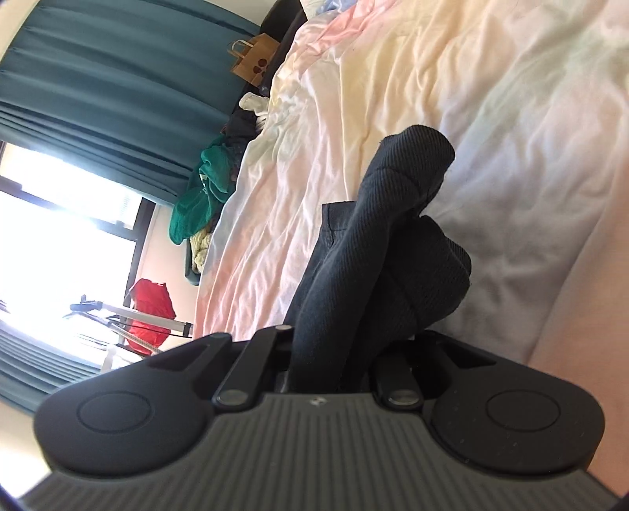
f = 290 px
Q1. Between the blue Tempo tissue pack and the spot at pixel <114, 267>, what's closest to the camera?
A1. I can't find the blue Tempo tissue pack in this picture.

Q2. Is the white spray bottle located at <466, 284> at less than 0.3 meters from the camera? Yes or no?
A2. I can't find the white spray bottle in this picture.

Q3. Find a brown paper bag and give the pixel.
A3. <254, 59>

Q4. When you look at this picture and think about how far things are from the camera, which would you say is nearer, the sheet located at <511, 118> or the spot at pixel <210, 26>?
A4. The sheet located at <511, 118>

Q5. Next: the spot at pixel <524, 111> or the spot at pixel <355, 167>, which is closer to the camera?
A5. The spot at pixel <524, 111>

